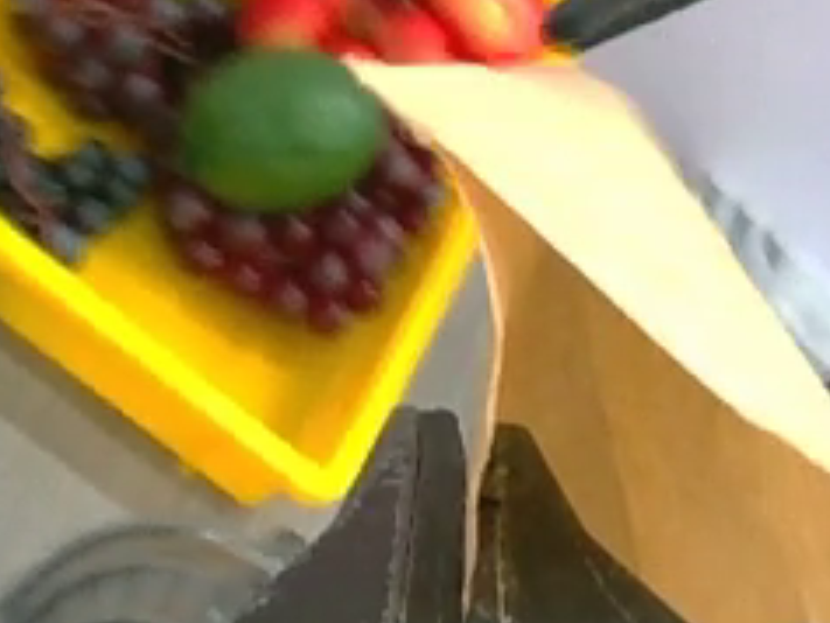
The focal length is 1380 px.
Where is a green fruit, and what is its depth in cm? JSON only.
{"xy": [281, 124], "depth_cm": 55.5}
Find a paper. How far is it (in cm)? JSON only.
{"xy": [691, 435], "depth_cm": 14.4}
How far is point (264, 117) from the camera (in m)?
0.554
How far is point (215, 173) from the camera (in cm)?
56.6
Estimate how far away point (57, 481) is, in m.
0.535
